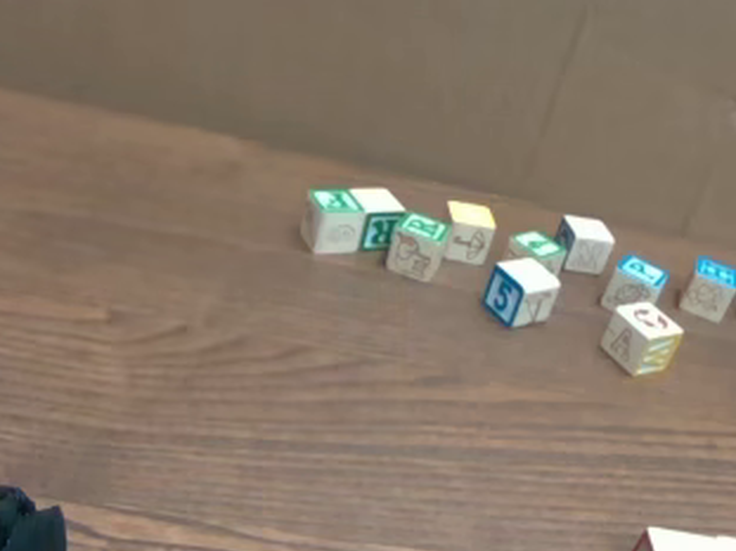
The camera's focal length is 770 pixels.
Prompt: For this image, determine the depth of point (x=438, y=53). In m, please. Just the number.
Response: 0.59

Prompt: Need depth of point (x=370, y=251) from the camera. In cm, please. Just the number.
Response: 51

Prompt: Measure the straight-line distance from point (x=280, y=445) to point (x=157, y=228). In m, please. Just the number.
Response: 0.19

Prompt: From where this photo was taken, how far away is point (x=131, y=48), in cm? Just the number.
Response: 61

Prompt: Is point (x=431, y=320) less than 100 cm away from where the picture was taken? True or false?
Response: true

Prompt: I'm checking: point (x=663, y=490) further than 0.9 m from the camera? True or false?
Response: false

